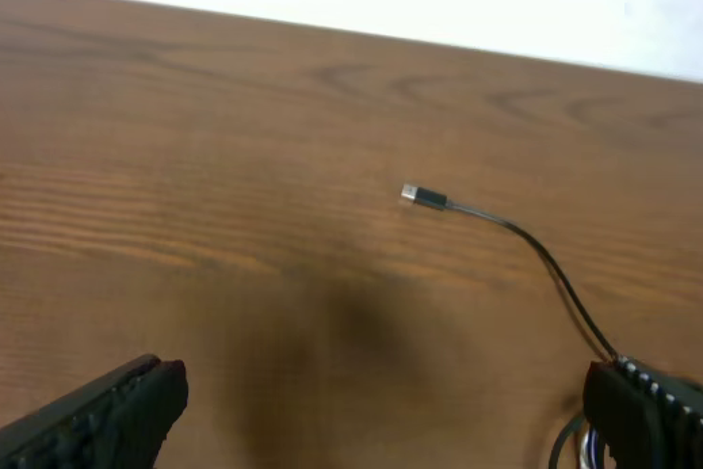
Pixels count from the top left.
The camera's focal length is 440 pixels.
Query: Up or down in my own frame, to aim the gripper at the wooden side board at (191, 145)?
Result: down
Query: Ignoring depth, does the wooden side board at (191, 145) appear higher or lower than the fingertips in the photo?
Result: higher
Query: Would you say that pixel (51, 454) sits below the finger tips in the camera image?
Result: yes
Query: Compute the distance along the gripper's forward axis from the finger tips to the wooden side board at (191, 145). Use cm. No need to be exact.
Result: 31 cm
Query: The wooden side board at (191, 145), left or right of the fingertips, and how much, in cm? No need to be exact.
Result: 17 cm left
